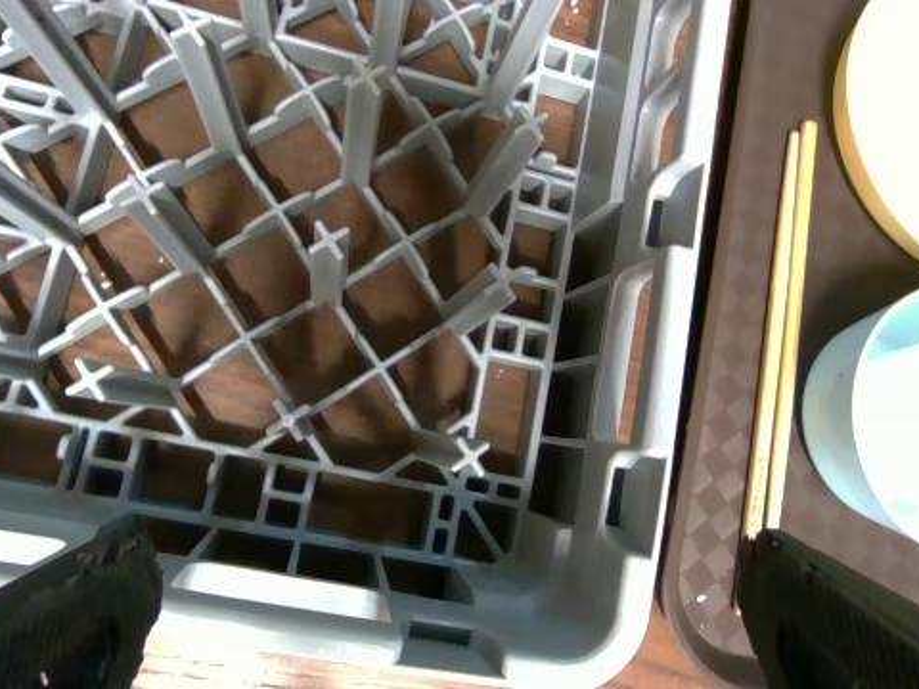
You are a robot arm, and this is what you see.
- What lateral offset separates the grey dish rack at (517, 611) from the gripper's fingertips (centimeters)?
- 2.5 centimeters to the right
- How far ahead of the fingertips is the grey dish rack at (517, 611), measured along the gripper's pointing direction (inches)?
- About 2.9 inches
